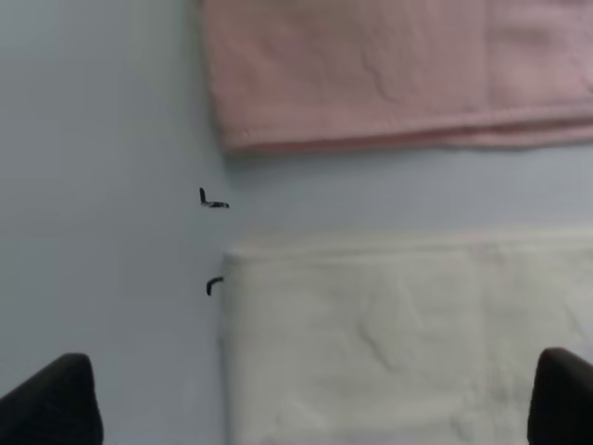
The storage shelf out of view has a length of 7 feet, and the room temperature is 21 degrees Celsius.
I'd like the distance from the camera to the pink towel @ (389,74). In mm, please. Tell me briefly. Around 230 millimeters.
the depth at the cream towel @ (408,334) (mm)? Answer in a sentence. The camera is 241 millimeters from the cream towel @ (408,334).
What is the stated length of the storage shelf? 7 feet
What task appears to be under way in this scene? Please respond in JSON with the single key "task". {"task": "handling or arranging folded cloths on a flat surface"}
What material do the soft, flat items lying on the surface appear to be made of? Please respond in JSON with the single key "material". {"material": "fabric"}
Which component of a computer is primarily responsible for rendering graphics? The graphics processing unit (GPU)
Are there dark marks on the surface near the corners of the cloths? Yes, there are dark marks on the surface near the corners of the cloths.
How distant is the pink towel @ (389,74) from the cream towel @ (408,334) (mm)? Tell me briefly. Close to 109 millimeters.
